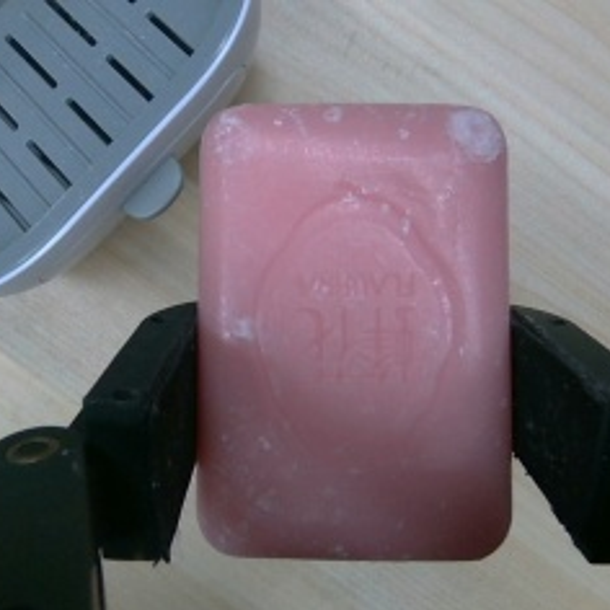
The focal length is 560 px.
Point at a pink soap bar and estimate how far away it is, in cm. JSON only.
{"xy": [357, 373], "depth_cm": 8.6}
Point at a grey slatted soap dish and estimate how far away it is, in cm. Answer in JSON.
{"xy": [11, 122], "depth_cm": 16.3}
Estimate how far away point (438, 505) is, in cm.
8.6
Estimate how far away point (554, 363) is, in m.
0.080
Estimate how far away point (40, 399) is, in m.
0.198
